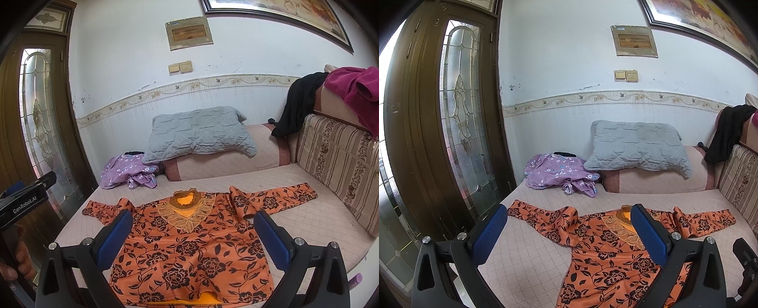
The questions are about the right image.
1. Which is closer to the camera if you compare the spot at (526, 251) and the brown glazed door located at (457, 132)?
spot at (526, 251)
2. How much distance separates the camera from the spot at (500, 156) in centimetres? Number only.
118.7
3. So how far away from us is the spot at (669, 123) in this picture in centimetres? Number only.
86.5
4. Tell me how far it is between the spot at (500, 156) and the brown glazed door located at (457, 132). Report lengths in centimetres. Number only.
47.5
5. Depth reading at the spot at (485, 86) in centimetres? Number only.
94.1
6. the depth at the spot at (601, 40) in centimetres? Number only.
79.8
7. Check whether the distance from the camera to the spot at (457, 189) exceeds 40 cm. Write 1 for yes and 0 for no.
1
